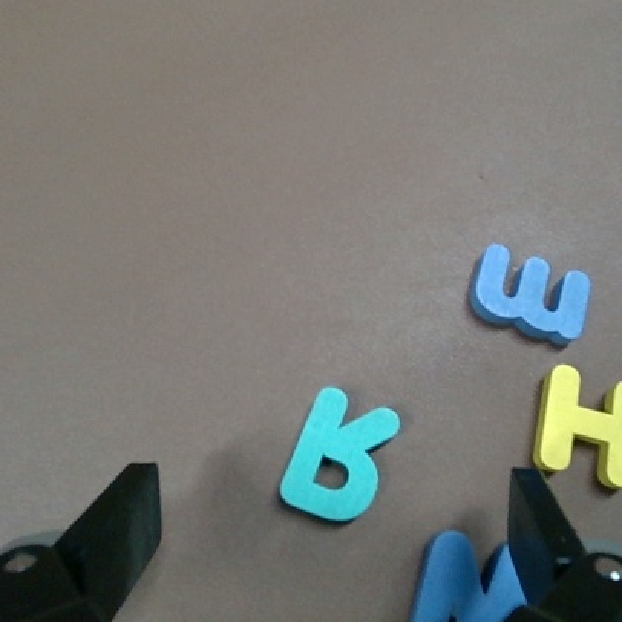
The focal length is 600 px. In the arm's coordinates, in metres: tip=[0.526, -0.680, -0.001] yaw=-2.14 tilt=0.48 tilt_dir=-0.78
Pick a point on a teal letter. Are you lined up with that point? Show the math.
Teal letter: at (325, 438)
Going straight down, the gripper lands at: (335, 497)
Offset right in the picture ≈ -0.003 m
Offset up in the picture ≈ 0.016 m
Picture right, in the arm's axes = (cos(yaw), sin(yaw)) = (cos(-2.14), sin(-2.14)) = (-0.539, -0.842)
Picture up, in the arm's axes = (-sin(yaw), cos(yaw)) = (0.842, -0.539)
Move = offset right × picture right + offset up × picture up = -0.003 × (-0.539, -0.842) + 0.016 × (0.842, -0.539) = (0.015, -0.006) m
New position = tip + move = (0.526, -0.680) + (0.015, -0.006) = (0.541, -0.686) m
Distance to move = √(0.015² + (-0.006)²) = 0.016 m
Lined up (within 0.02 m)? 0.016 < 0.02, so yes
